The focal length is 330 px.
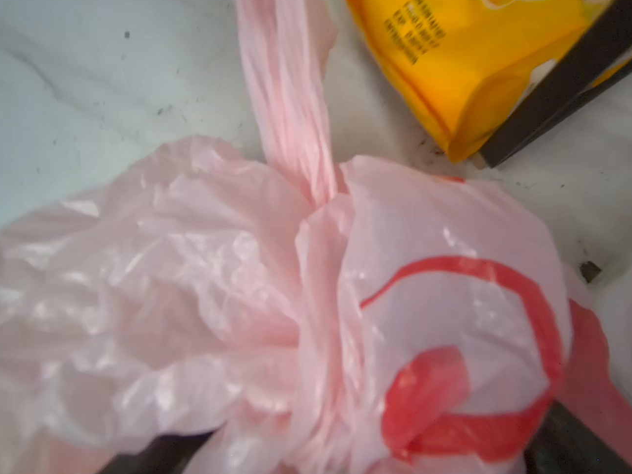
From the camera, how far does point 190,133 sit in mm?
213

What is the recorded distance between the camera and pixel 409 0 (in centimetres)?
14.2

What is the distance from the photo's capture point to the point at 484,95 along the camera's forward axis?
0.400 feet

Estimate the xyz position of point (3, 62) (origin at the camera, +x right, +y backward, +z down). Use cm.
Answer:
(-20.4, -23.7, -10.9)

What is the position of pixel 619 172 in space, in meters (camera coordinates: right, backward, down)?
(0.182, -0.173, -0.036)

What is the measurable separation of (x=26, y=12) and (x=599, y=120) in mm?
385

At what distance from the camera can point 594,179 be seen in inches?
6.88

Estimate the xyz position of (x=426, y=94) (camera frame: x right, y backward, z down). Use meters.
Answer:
(0.049, -0.136, -0.059)

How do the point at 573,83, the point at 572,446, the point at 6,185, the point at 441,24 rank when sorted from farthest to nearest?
1. the point at 6,185
2. the point at 441,24
3. the point at 573,83
4. the point at 572,446

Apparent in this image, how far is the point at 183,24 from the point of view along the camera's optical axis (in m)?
0.226

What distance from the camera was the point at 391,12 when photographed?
0.146 meters

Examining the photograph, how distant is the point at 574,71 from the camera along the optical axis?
0.095 m

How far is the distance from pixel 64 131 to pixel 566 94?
0.895ft

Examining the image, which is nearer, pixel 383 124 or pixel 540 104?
pixel 540 104

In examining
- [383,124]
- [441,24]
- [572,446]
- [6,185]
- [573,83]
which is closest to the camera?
[572,446]

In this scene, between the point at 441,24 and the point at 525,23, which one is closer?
the point at 525,23

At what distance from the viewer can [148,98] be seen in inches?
8.69

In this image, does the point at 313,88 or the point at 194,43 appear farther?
the point at 194,43

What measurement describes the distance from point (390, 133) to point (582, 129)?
0.389 ft

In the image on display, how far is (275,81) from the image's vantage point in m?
0.105

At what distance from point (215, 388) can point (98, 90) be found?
22.4 centimetres

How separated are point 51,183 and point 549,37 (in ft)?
0.896

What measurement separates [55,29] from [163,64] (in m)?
0.081
